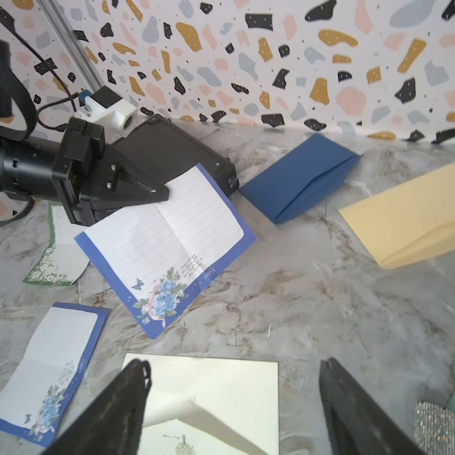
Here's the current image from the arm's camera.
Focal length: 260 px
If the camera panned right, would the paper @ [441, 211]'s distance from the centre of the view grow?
no
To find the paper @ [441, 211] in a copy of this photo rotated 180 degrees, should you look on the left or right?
left
